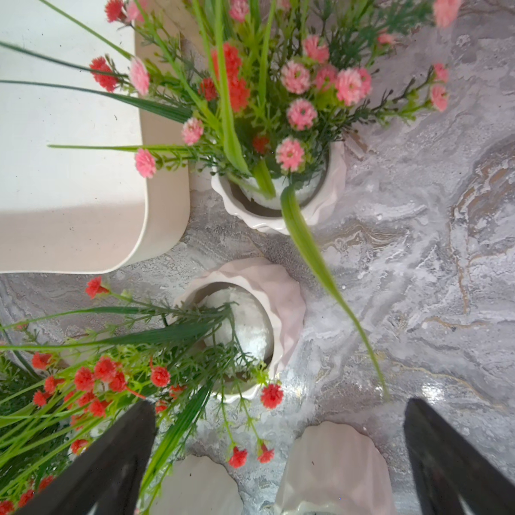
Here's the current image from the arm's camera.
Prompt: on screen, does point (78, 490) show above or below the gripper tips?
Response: In the shot, point (78, 490) is below the gripper tips.

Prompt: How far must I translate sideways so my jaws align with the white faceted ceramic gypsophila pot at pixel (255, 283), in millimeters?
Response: I'd say 14 mm left.

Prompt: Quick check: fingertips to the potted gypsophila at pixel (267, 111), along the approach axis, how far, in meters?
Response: Around 0.058 m forward.

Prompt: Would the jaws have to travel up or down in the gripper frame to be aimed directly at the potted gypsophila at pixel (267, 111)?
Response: It's up in the gripper's frame.

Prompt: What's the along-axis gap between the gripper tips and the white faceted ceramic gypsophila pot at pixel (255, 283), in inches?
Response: 4.1 in ahead.

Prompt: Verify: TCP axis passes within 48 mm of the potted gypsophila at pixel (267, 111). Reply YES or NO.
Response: NO

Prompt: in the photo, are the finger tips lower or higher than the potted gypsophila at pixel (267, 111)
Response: In the photo, the finger tips appear lower than the potted gypsophila at pixel (267, 111).

